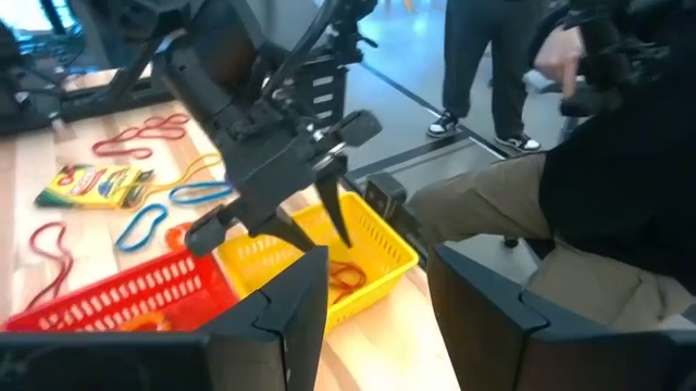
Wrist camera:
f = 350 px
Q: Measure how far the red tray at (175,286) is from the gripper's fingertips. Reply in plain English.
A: 283 mm, roughly.
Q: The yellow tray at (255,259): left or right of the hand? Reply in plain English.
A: Hmm, left.
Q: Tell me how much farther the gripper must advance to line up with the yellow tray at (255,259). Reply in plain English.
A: 212 mm.
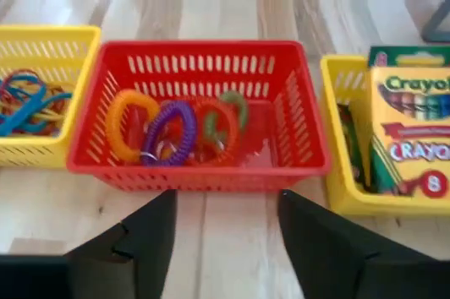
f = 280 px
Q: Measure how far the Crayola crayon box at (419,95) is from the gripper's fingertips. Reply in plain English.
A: 164 mm, roughly.
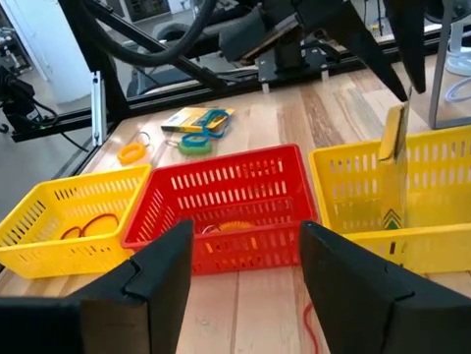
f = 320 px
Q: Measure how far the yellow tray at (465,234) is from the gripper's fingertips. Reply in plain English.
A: 167 mm, roughly.
